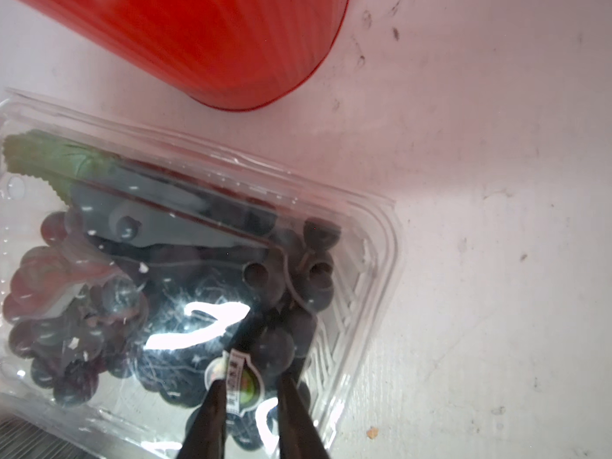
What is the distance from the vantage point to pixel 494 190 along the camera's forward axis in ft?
0.512

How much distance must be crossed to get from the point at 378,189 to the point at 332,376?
0.103 meters

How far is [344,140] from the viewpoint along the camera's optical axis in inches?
6.11

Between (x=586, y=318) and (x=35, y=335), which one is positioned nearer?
(x=35, y=335)

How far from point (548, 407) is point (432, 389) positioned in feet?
0.172

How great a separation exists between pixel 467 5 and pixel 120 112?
0.182 m

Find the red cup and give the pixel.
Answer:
(212, 33)

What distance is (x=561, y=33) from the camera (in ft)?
0.476

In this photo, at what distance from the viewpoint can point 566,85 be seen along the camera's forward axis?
0.485ft

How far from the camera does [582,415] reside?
0.171 metres

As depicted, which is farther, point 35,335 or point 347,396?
point 347,396

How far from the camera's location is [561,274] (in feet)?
0.527

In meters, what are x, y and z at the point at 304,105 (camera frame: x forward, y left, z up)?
(0.153, 0.002, 0.060)

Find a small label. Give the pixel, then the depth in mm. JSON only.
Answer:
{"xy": [235, 381], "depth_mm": 105}

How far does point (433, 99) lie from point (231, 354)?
13.9 cm

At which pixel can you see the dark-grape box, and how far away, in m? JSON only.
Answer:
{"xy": [121, 260], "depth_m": 0.105}

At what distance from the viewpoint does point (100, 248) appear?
105 millimetres

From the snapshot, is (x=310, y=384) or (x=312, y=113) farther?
(x=310, y=384)

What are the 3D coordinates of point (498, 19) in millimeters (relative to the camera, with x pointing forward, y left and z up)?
(145, -82, 86)

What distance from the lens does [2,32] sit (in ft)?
0.508
